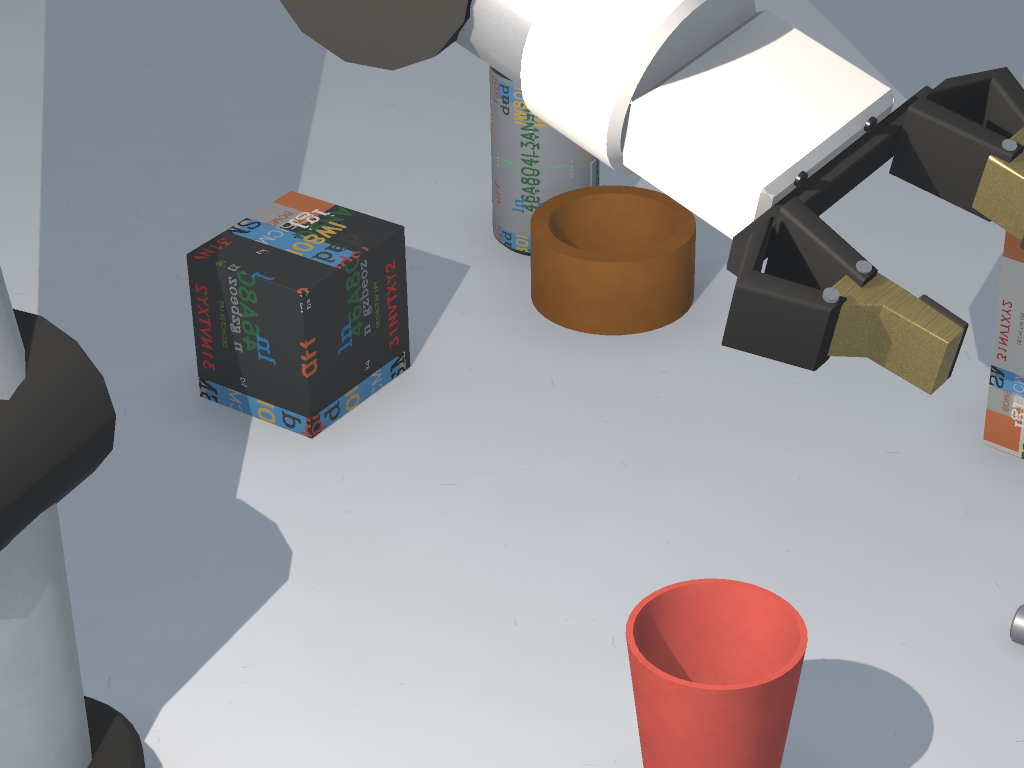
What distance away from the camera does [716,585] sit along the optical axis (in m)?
0.993

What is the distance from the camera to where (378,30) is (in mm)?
738

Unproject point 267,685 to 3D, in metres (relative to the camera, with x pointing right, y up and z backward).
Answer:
(-0.114, -0.140, -1.090)

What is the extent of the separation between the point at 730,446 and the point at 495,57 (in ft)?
1.838

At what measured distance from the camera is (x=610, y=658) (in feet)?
3.619

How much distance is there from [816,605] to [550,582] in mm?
130

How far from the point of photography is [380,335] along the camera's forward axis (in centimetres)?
129.5

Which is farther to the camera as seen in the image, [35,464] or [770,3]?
[770,3]

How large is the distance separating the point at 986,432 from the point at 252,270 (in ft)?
1.310

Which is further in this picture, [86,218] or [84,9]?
[84,9]

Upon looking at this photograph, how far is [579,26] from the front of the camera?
69.4 cm

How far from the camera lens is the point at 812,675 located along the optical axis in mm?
1090

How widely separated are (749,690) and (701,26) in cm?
33.0

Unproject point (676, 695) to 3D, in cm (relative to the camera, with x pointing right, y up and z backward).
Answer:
(6.6, -12.5, -94.1)

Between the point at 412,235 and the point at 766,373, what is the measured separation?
10.52 inches

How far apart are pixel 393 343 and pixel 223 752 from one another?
32.6 cm

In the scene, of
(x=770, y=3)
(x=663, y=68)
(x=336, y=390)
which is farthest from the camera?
(x=770, y=3)

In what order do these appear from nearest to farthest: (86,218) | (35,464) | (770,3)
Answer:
(35,464), (86,218), (770,3)

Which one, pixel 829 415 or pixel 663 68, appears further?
pixel 829 415

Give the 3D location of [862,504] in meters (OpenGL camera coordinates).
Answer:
(0.181, -0.062, -1.209)

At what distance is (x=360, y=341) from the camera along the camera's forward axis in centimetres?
128.0

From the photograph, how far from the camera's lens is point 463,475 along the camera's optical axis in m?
1.237

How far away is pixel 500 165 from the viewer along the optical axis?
141.9 cm
